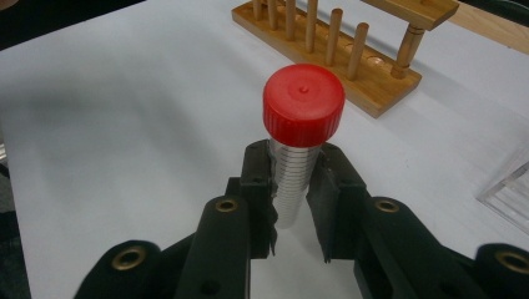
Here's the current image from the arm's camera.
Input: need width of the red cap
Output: 1.8 cm
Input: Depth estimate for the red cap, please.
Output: 6.1 cm
